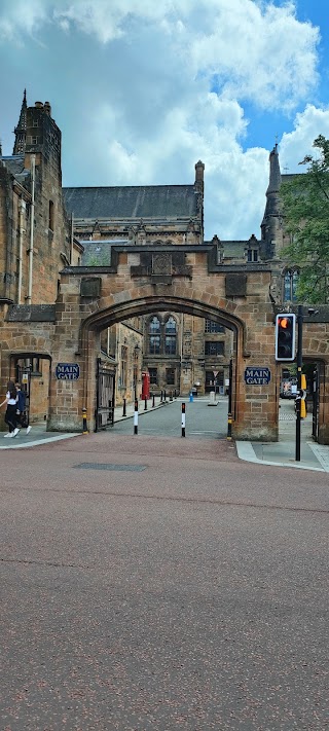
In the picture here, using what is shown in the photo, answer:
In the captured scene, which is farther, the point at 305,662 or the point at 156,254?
the point at 156,254

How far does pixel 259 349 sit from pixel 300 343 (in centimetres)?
436

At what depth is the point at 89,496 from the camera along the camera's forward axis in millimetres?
8086

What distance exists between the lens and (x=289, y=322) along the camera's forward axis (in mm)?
13438

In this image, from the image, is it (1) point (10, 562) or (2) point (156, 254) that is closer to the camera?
(1) point (10, 562)

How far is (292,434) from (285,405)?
24.2 m

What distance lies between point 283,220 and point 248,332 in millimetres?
56845

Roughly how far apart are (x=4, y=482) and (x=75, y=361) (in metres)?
10.3

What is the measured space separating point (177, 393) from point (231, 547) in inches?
2394

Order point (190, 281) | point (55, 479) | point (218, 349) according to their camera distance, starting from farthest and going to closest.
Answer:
point (218, 349), point (190, 281), point (55, 479)

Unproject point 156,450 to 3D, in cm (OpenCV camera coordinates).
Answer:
(-20, 217, 1445)

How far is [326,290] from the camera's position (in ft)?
96.6

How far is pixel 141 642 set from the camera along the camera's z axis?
3.48m

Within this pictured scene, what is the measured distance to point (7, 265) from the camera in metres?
22.0

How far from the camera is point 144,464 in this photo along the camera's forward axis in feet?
38.8

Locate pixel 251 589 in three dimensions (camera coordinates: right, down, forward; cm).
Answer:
(68, 176, 447)

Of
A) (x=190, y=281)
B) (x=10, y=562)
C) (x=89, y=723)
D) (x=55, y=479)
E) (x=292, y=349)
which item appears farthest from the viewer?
(x=190, y=281)

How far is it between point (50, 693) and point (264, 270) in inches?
653

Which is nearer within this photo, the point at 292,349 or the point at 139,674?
the point at 139,674

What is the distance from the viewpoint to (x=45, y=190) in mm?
25891

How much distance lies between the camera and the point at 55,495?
807 cm

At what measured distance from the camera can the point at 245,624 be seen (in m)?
3.80

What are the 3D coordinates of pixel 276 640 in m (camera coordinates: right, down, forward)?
(0.70, 1.73, 3.58)
